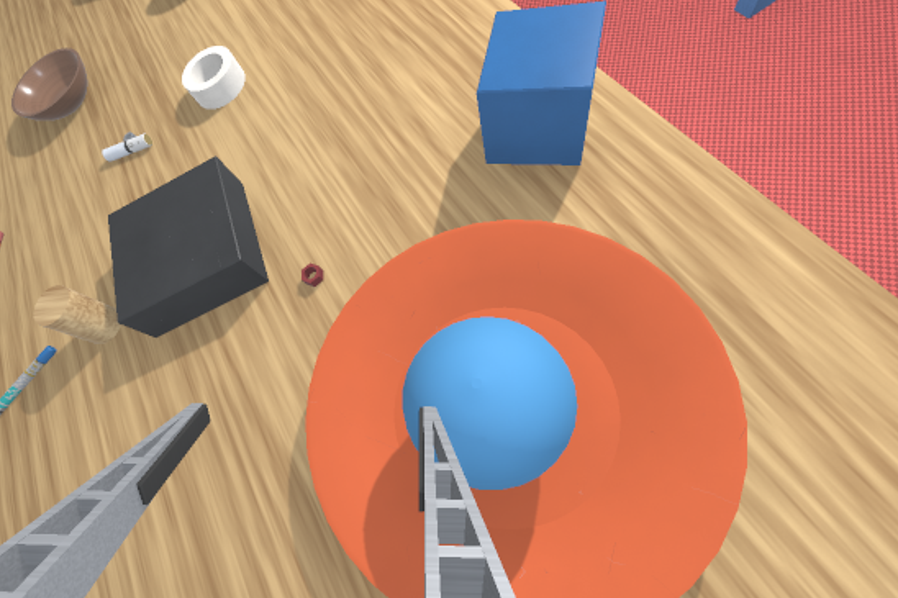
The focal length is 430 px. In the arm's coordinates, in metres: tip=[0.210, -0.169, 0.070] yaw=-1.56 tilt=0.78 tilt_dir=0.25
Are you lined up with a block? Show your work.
Block: pixel (539, 84)
Where the gripper would land if it went straight down: (402, 443)
Gap right in the image ≈ 0.084 m
Gap up in the image ≈ 0.171 m
Image right, in the arm's axes = (cos(yaw), sin(yaw)) = (cos(-1.56), sin(-1.56)) = (0.011, -1.000)
Image up, in the arm's axes = (-sin(yaw), cos(yaw)) = (1.000, 0.011)
Move = gap right * image right + gap up * image up = 0.084 * (0.011, -1.000) + 0.171 * (1.000, 0.011) = (0.172, -0.082) m
Target = tip + move = (0.210, -0.169) + (0.172, -0.082) = (0.382, -0.251) m
Length of the move = sqrt(0.172^2 + (-0.082)^2) = 0.191 m
Lined up (within 0.02 m)? 0.191 >= 0.02, so no
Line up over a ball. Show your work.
Ball: pixel (494, 398)
Where the gripper would land if it went straight down: (402, 443)
Gap right in the image ≈ 0.054 m
Gap up in the image ≈ 0.008 m
Image right, in the arm's axes = (cos(yaw), sin(yaw)) = (cos(-1.56), sin(-1.56)) = (0.011, -1.000)
Image up, in the arm's axes = (-sin(yaw), cos(yaw)) = (1.000, 0.011)
Move = gap right * image right + gap up * image up = 0.054 * (0.011, -1.000) + 0.008 * (1.000, 0.011) = (0.009, -0.054) m
Target = tip + move = (0.210, -0.169) + (0.009, -0.054) = (0.219, -0.223) m
Length of the move = sqrt(0.009^2 + (-0.054)^2) = 0.055 m
Lined up before moving (within 0.02 m)? 0.055 >= 0.02, so no
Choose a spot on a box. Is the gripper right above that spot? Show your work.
Box: pixel (184, 249)
Where the gripper would land if it went straight down: (402, 443)
Gap right in the image ≈ -0.143 m
Gap up in the image ≈ 0.122 m
Image right, in the arm's axes = (cos(yaw), sin(yaw)) = (cos(-1.56), sin(-1.56)) = (0.011, -1.000)
Image up, in the arm's axes = (-sin(yaw), cos(yaw)) = (1.000, 0.011)
Move = gap right * image right + gap up * image up = -0.143 * (0.011, -1.000) + 0.122 * (1.000, 0.011) = (0.120, 0.144) m
Target = tip + move = (0.210, -0.169) + (0.120, 0.144) = (0.330, -0.025) m
Length of the move = sqrt(0.120^2 + 0.144^2) = 0.187 m
Lined up (within 0.02 m)? 0.187 >= 0.02, so no
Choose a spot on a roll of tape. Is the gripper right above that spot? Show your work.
Roll of tape: pixel (217, 87)
Where the gripper would land if it went straight down: (402, 443)
Gap right in the image ≈ -0.160 m
Gap up in the image ≈ 0.286 m
Image right, in the arm's axes = (cos(yaw), sin(yaw)) = (cos(-1.56), sin(-1.56)) = (0.011, -1.000)
Image up, in the arm's axes = (-sin(yaw), cos(yaw)) = (1.000, 0.011)
Move = gap right * image right + gap up * image up = -0.160 * (0.011, -1.000) + 0.286 * (1.000, 0.011) = (0.284, 0.163) m
Target = tip + move = (0.210, -0.169) + (0.284, 0.163) = (0.494, -0.006) m
Length of the move = sqrt(0.284^2 + 0.163^2) = 0.327 m
Lined up (within 0.02 m)? 0.327 >= 0.02, so no
